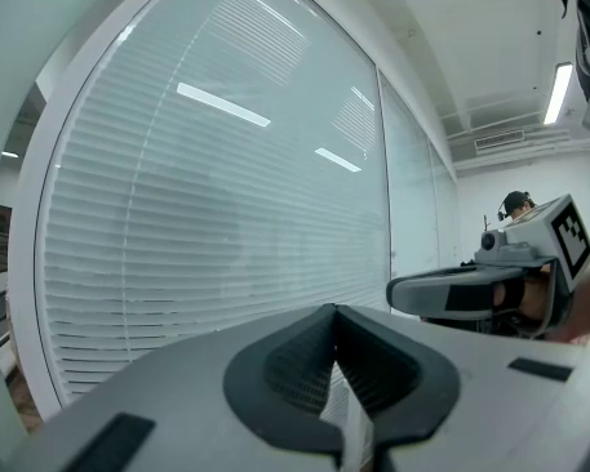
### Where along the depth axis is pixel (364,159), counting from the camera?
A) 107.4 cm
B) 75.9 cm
B) 75.9 cm

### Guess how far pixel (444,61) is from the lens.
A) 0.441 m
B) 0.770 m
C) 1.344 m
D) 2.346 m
C) 1.344 m

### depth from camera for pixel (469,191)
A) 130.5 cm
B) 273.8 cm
B) 273.8 cm

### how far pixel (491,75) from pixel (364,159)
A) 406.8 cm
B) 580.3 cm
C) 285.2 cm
C) 285.2 cm

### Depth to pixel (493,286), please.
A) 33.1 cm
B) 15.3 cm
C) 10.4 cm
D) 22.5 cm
C) 10.4 cm

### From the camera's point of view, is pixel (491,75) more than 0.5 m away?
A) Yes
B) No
A) Yes

